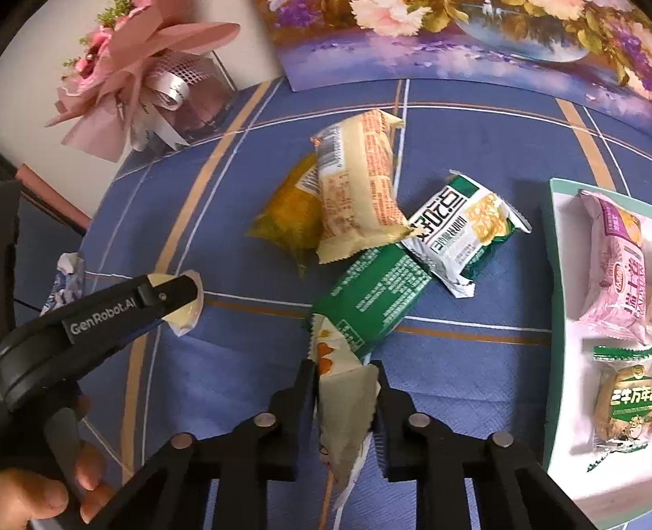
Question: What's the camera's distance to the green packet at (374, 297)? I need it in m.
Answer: about 0.150m

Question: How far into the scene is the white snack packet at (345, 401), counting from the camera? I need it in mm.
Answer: about 90mm

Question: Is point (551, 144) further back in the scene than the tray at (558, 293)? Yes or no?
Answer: yes

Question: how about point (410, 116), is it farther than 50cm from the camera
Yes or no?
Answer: no

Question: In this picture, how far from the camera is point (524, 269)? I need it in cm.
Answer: about 15.0cm

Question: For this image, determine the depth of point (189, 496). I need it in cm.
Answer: about 4.4cm

